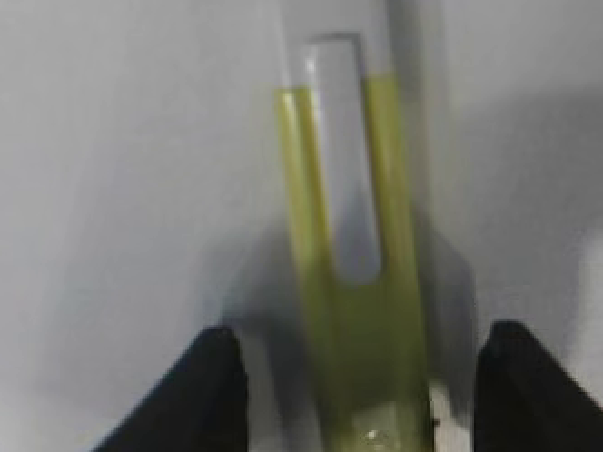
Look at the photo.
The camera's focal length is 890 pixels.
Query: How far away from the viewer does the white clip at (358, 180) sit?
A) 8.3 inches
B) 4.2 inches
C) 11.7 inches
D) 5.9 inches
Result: B
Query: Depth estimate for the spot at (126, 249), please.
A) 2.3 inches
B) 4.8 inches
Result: B
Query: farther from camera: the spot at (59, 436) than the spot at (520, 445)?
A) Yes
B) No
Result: A
